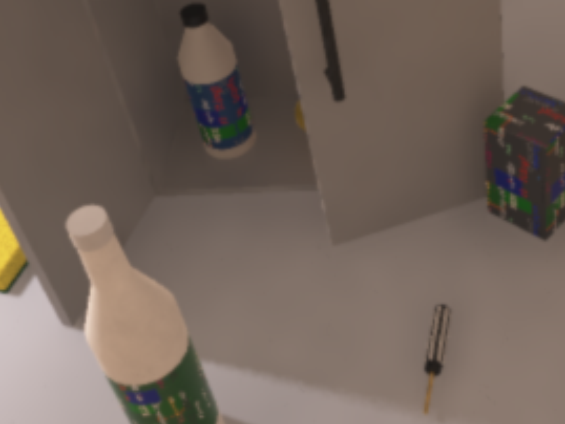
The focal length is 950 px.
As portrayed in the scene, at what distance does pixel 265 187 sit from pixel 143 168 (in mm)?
143

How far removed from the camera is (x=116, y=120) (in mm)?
1023

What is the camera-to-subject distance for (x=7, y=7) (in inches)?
32.64

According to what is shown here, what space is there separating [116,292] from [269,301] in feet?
0.98

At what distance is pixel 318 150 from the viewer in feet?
3.03

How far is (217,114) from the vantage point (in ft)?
3.58

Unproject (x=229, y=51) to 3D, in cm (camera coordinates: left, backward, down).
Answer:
(5.9, -105.6, -18.1)

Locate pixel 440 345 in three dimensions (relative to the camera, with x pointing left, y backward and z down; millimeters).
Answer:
(-146, -895, 124)

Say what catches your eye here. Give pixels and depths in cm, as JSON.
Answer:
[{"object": "bottle", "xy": [215, 87], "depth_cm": 106.2}, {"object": "screwdriver", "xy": [435, 347], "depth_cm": 89.4}, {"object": "box", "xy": [534, 160], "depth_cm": 91.1}]

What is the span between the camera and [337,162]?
941mm

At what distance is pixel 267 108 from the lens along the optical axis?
1193 millimetres

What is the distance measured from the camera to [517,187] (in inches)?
37.65

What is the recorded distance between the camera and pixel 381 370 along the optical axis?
2.974ft
